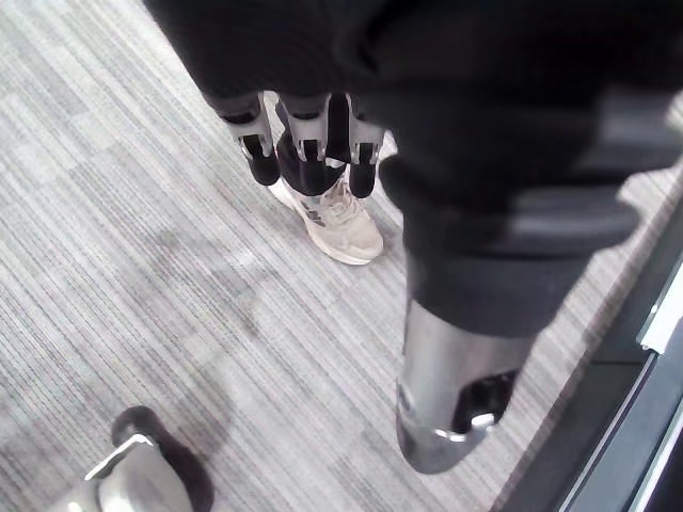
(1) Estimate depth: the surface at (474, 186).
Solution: 6.4 cm.
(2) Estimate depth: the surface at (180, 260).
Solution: 55.1 cm.
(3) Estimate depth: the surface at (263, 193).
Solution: 61.5 cm.
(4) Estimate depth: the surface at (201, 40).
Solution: 7.2 cm.
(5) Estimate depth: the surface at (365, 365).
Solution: 57.7 cm.
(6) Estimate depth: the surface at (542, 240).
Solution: 6.6 cm.
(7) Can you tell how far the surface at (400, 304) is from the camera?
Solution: 62.4 cm.
